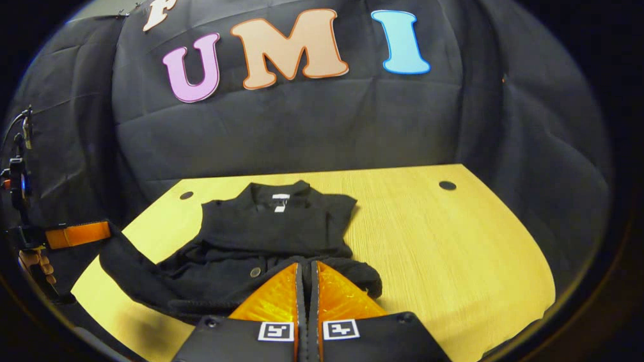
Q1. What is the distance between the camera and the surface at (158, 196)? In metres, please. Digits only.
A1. 0.854

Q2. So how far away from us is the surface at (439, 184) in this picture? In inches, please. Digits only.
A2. 21.9

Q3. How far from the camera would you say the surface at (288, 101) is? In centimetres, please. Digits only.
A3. 64.7

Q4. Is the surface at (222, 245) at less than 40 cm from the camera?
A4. Yes

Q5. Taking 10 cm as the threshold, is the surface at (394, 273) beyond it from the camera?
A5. Yes

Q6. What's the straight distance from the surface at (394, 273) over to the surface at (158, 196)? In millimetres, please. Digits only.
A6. 1116

